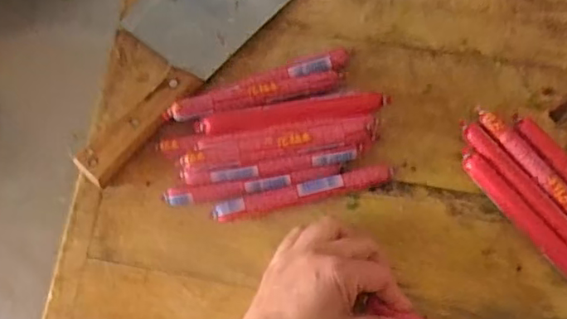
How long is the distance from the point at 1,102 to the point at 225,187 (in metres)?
0.248

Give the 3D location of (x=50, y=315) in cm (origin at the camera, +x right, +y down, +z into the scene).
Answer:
(-17.1, 11.5, 42.6)

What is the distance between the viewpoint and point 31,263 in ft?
1.622

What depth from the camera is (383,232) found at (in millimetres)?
450

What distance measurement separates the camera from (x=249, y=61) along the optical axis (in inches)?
19.47

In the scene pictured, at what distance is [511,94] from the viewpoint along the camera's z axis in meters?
0.479

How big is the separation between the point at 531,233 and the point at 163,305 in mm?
283

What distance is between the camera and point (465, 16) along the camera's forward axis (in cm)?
50.0

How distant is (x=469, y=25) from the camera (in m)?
0.498

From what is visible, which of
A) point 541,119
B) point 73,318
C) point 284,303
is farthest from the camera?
point 541,119

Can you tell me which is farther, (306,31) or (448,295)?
(306,31)

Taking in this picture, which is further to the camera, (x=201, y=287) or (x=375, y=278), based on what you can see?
(x=201, y=287)

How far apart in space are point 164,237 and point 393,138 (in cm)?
19.8

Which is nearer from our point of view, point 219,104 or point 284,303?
point 284,303

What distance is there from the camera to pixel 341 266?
37.5 cm

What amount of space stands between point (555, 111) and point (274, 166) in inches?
9.45

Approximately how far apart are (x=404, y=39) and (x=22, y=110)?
1.145 ft

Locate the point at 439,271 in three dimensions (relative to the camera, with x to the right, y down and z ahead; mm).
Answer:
(121, 87, 442)

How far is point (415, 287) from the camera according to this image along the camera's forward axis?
0.441 meters

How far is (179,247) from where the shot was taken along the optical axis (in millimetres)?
443

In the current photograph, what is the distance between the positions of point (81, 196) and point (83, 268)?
5.7 centimetres

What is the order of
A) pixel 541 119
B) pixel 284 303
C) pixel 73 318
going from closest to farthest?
1. pixel 284 303
2. pixel 73 318
3. pixel 541 119

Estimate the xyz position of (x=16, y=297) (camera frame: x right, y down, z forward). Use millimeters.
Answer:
(-221, 115, 481)
